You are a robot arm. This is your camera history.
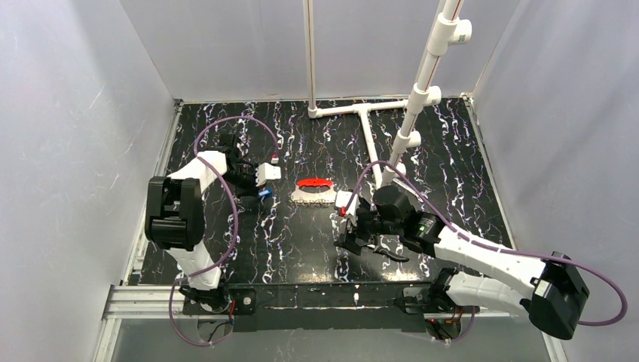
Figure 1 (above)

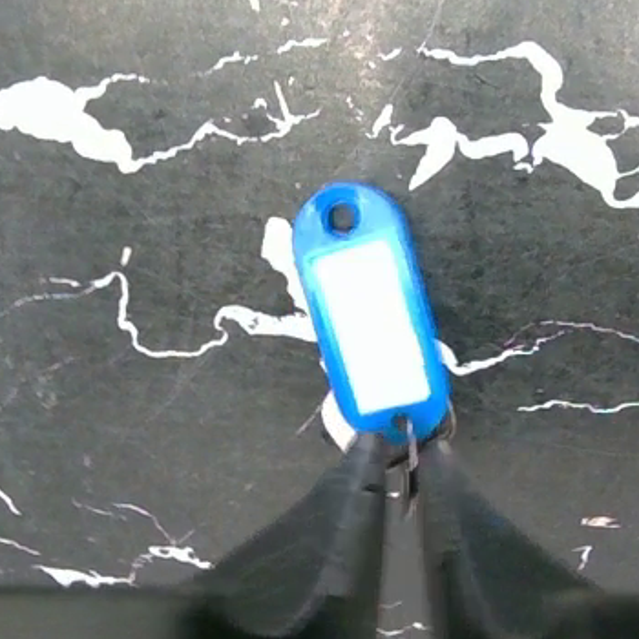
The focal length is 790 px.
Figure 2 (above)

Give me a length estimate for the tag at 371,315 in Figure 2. 4.9cm
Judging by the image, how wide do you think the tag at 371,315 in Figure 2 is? 2.1cm
